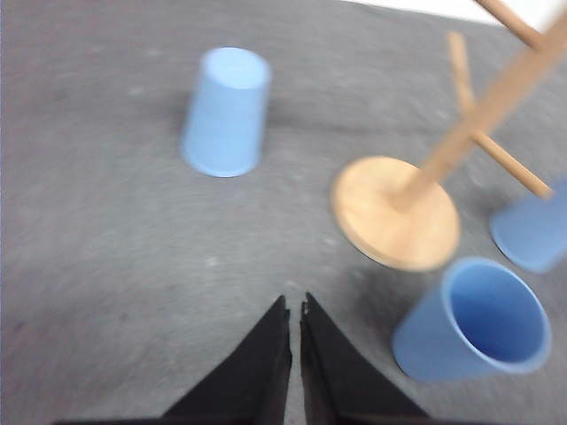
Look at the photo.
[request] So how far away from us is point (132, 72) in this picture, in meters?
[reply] Around 0.488 m
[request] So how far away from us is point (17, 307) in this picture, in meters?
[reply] Around 0.313 m
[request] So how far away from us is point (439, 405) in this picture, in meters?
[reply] Around 0.353 m
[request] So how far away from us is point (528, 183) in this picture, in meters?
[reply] Around 0.298 m
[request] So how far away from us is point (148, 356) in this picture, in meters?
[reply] Around 0.317 m
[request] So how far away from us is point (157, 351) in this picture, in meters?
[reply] Around 0.321 m
